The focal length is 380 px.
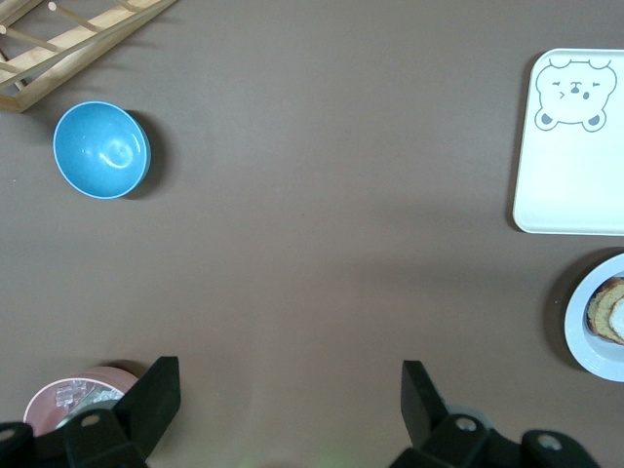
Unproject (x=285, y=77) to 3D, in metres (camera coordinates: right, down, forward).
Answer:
(-0.044, -0.236, 0.554)

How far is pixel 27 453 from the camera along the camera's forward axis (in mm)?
99

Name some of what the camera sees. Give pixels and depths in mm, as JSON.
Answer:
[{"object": "plate", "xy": [580, 336], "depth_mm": 593}]

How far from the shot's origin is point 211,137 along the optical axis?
573 mm

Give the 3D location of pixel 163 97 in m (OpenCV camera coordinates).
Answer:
(-0.227, -0.210, 0.563)

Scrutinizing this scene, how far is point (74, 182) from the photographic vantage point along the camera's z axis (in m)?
0.54

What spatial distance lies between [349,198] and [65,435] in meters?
0.51

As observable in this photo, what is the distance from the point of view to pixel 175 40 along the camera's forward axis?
54.7 centimetres

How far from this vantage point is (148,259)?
2.010 ft

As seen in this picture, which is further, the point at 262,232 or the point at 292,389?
the point at 292,389

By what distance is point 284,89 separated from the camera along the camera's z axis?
55.7 centimetres

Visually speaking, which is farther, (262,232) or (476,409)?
(476,409)

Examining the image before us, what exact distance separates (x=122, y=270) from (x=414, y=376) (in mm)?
598

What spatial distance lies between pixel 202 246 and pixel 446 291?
15.75 inches

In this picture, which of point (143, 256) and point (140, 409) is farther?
point (143, 256)

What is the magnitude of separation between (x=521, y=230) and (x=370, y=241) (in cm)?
23.8

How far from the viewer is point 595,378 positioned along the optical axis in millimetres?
637

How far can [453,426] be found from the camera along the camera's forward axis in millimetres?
105
